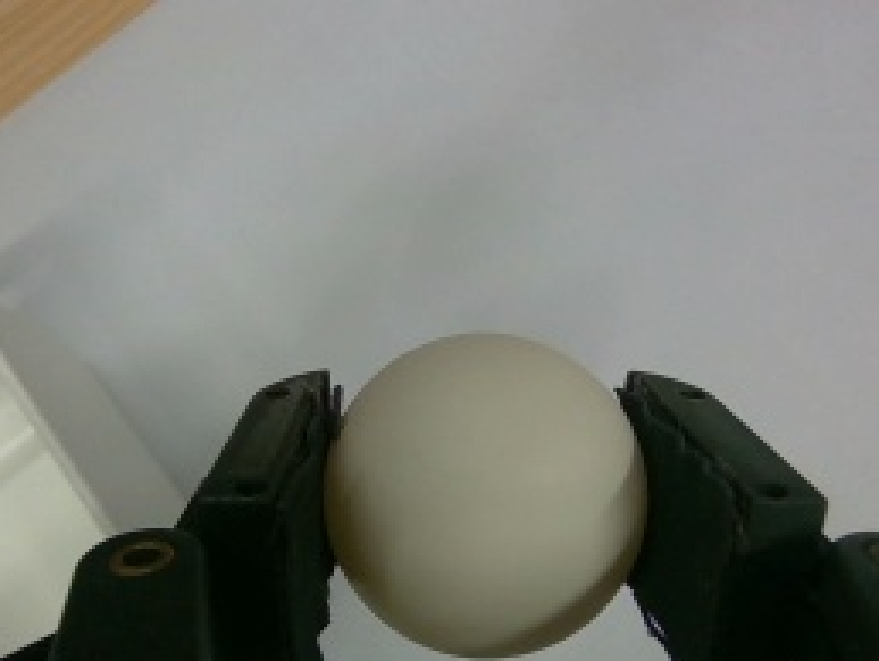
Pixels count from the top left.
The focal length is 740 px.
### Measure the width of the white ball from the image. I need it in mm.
40 mm.

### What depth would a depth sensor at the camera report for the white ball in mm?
86 mm.

